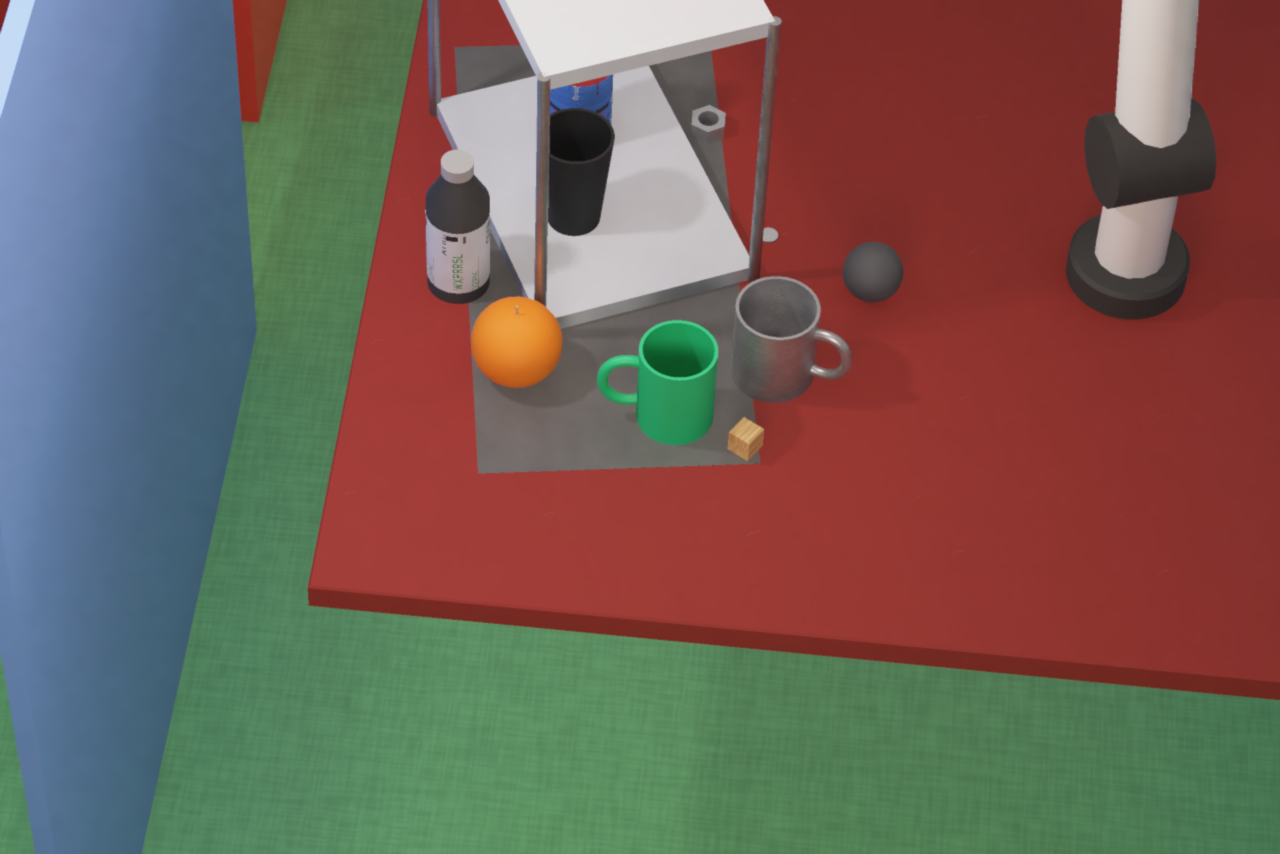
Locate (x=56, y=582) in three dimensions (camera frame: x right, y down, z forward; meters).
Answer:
(-0.547, 0.146, 3.428)

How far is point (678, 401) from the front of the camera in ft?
10.717

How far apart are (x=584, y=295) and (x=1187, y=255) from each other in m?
0.569

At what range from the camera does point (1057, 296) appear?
3445 millimetres

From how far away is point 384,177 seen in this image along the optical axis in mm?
4738

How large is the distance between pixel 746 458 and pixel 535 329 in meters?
0.223

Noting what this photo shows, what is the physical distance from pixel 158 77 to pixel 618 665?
3.121 feet

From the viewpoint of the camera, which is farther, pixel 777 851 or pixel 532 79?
pixel 777 851

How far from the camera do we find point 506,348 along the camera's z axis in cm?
329.5

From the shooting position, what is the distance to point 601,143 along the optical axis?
3417 millimetres

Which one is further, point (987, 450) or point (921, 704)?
point (921, 704)

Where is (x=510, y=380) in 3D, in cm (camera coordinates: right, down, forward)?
(-11.7, -4.2, 331.3)

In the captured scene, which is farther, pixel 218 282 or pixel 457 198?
pixel 218 282

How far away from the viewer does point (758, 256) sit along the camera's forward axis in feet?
11.205

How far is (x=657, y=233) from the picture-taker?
3456mm

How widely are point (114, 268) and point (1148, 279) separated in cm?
100.0

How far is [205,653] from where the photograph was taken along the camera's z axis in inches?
167.01

